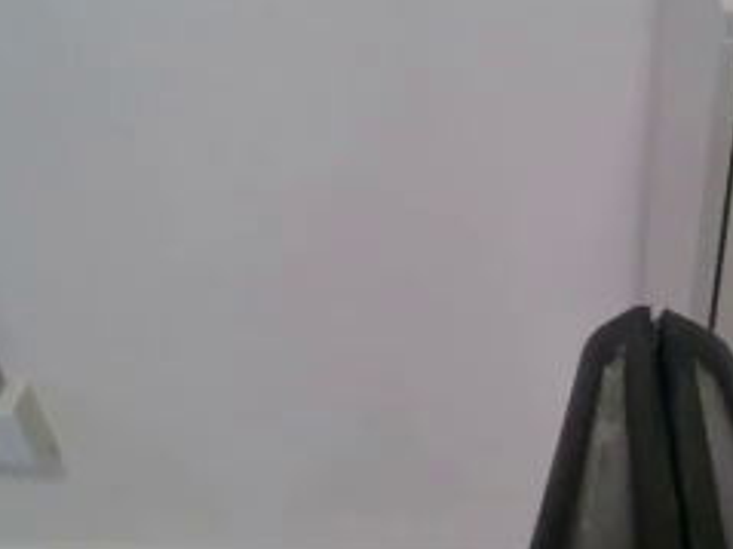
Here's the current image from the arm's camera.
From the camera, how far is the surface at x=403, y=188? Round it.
Somewhere near 64 centimetres.
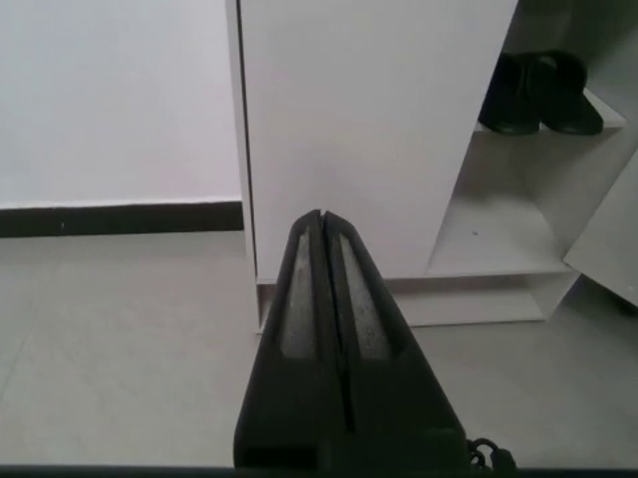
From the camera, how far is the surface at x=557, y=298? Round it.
Somewhere near 61 centimetres.
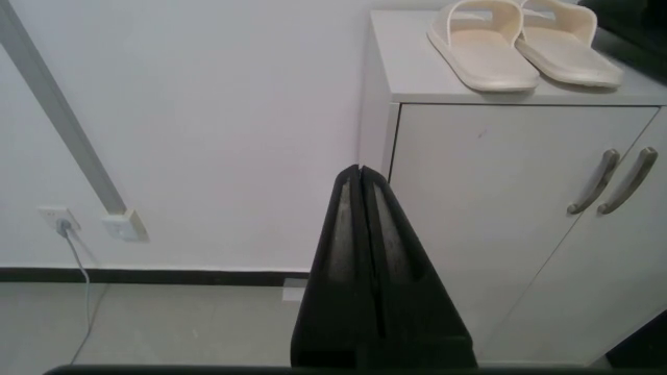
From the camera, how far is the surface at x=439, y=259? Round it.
Somewhere near 41 centimetres.
